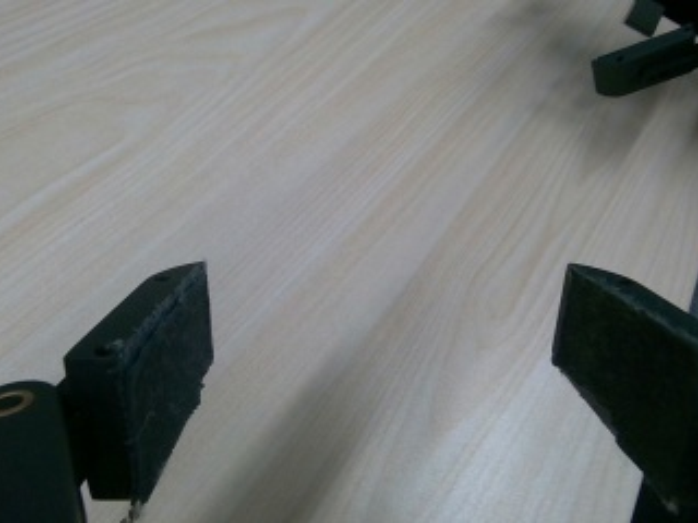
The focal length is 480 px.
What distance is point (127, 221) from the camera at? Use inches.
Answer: Somewhere near 6.6 inches.
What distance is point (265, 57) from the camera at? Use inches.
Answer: Somewhere near 9.0 inches.
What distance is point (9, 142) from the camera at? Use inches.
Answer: Somewhere near 6.8 inches.
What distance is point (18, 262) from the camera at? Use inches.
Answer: Somewhere near 6.0 inches.
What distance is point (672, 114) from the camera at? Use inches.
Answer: Somewhere near 11.1 inches.
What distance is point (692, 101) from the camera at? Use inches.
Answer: Somewhere near 11.6 inches.
